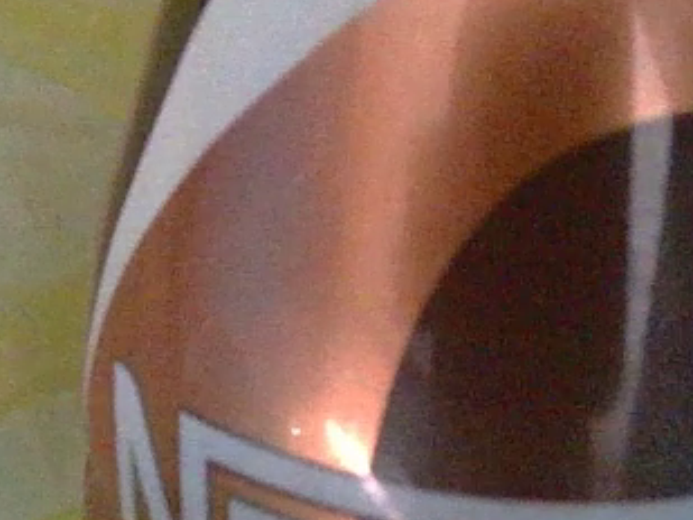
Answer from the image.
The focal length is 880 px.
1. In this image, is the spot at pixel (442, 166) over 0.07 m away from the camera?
no
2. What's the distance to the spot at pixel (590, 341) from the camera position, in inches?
That's 2.0 in.
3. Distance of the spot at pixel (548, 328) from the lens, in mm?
51 mm, roughly.
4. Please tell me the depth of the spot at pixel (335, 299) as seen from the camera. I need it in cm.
Its depth is about 5.2 cm.
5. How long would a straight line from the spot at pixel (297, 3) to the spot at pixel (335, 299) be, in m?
0.018 m or so.
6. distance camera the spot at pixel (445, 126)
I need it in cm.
Approximately 5.1 cm.
